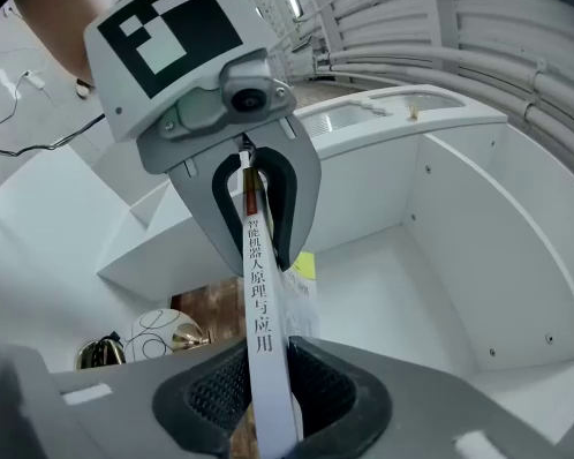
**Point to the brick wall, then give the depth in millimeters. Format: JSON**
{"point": null, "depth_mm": null}

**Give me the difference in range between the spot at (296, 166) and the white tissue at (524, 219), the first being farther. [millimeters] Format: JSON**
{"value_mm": null}

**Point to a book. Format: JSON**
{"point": [258, 318]}

